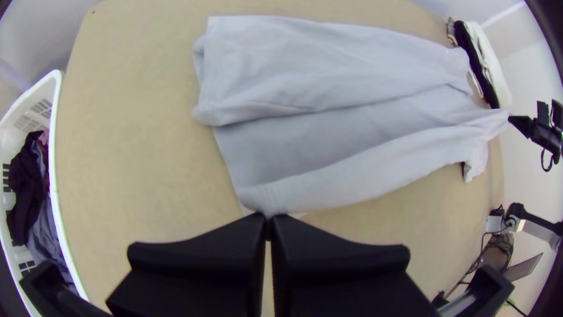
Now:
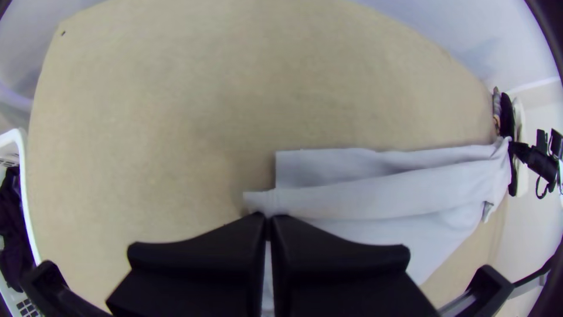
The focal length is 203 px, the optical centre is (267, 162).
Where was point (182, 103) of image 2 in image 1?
[167, 19]
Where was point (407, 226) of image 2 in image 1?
[321, 60]
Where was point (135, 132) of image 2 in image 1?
[143, 34]
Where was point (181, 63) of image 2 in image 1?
[167, 6]
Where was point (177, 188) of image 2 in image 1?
[162, 49]
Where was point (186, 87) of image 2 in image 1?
[169, 13]
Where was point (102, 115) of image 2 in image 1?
[124, 33]
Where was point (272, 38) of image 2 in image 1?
out of view
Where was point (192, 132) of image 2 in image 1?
[172, 27]
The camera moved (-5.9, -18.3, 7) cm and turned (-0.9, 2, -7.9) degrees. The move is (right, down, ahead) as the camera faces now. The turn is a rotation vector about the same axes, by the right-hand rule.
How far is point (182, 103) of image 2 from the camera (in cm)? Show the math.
Same point in image 1: (167, 19)
Lens distortion: too large to triangulate
Depth ≈ 13.1 cm
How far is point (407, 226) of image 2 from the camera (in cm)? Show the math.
Same point in image 1: (321, 60)
Lens distortion: too large to triangulate
Depth ≈ 15.4 cm
